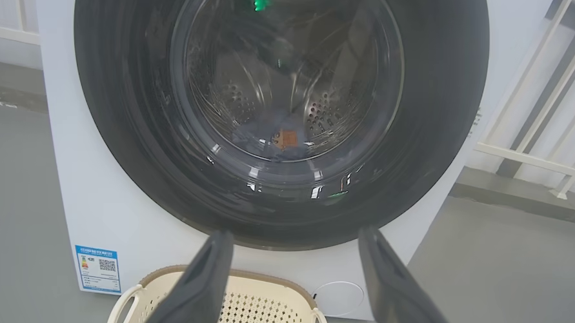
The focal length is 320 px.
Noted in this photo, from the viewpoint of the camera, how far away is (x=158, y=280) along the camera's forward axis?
0.48 metres

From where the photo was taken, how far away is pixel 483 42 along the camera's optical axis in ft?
1.13

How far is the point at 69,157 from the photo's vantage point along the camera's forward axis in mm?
425

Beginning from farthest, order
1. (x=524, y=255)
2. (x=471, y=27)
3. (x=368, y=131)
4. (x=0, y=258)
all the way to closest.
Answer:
(x=524, y=255)
(x=0, y=258)
(x=368, y=131)
(x=471, y=27)

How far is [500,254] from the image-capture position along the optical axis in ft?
3.20

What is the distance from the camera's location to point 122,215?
0.47 m

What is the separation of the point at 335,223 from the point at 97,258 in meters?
0.39

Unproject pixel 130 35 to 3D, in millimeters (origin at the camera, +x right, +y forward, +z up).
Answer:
(-168, 351, 136)

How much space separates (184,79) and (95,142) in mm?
143

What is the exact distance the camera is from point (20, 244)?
0.62m

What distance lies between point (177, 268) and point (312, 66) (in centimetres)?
36.8

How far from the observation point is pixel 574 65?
120.1 cm

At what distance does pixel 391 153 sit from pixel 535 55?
3.993 ft

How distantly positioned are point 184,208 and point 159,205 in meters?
0.04

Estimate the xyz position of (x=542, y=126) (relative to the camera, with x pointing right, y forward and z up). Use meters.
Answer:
(1.142, 1.331, 0.159)

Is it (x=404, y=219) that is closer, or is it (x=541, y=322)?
(x=404, y=219)

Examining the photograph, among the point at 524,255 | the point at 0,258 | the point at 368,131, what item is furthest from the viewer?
the point at 524,255

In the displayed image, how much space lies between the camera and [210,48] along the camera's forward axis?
0.40 metres

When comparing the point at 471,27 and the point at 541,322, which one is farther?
the point at 541,322

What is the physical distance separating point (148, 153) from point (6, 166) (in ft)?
2.27

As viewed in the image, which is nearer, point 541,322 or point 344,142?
point 344,142

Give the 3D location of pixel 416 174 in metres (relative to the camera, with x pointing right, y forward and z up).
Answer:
(0.173, 0.410, -0.018)

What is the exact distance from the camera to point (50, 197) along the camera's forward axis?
74.9cm
